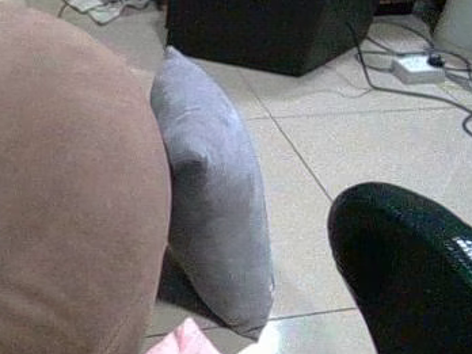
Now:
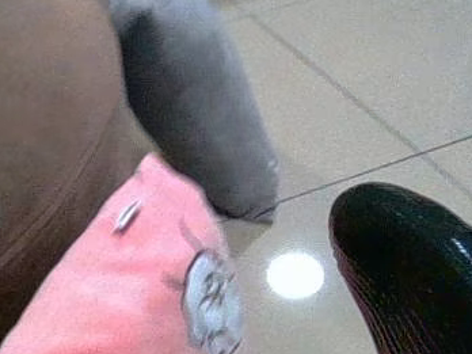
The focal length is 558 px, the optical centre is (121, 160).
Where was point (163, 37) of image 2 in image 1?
[209, 178]
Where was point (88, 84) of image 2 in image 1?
[147, 235]
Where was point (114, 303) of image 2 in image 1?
out of view
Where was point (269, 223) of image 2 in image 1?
[256, 339]
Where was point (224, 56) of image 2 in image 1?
[254, 194]
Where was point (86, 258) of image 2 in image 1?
out of view
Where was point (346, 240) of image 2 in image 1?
on the gripper
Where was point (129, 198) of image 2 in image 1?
out of view
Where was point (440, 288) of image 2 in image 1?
on the gripper
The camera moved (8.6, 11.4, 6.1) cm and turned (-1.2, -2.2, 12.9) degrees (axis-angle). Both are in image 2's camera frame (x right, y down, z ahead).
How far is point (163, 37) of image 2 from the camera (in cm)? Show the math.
Match in image 1: (209, 178)
Lens distortion: small
Corrected for the turn = (209, 178) rotated by (1.2, 2.2, -12.9) degrees = (231, 144)
Shift in y = 144 - 37 = 107 px
Pixels from centre = 144 - 160 = -16 px
Depth = (focal length * move down - pixels from centre * move ahead) / shift = (558 * 11.4 - (-16) * 6.1) / 107 = (6361.2 - (-97.6)) / 107 = 6458.8 / 107 = 60.4 cm
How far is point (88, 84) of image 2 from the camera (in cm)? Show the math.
Match in image 1: (147, 235)
Lens distortion: small
Corrected for the turn = (147, 235) rotated by (1.2, 2.2, -12.9) degrees = (183, 213)
Shift in y = 213 - 84 = 129 px
Pixels from centre = 213 - 160 = 53 px
Depth = (focal length * move down - pixels from centre * move ahead) / shift = (558 * 11.4 - 53 * 6.1) / 129 = (6361.2 - 323.3) / 129 = 6037.9 / 129 = 46.8 cm
